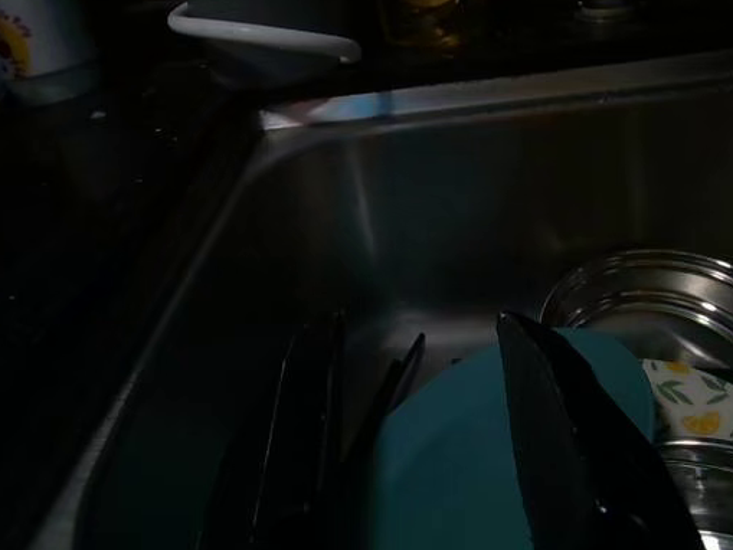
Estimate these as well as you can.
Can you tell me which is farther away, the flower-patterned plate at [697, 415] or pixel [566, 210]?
pixel [566, 210]

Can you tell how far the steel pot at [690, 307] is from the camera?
42.5 centimetres

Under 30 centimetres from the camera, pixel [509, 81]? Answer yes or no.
no

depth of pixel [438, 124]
40.2 centimetres

